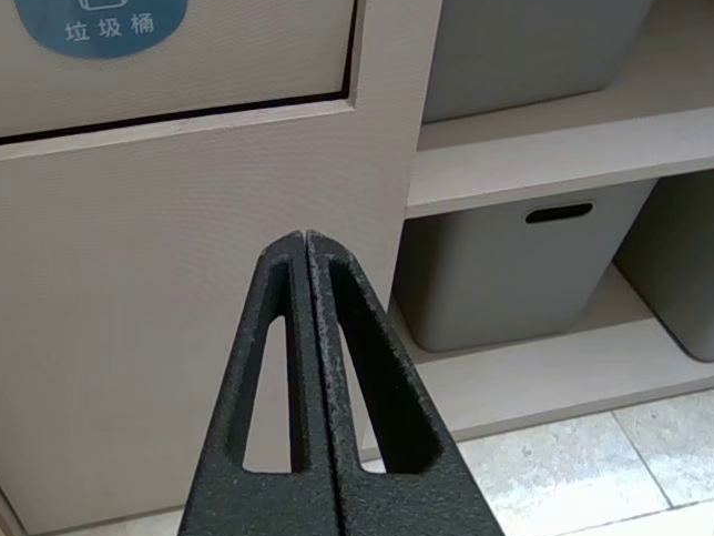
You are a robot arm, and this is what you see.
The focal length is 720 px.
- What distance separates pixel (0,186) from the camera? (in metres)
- Around 0.452 metres
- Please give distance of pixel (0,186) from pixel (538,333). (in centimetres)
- Around 77.9 centimetres
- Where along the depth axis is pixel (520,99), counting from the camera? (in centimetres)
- Around 72.5 centimetres
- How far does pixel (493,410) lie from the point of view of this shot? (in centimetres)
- Around 98.0 centimetres
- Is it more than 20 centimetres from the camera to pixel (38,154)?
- Yes
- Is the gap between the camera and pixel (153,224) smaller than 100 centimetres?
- Yes
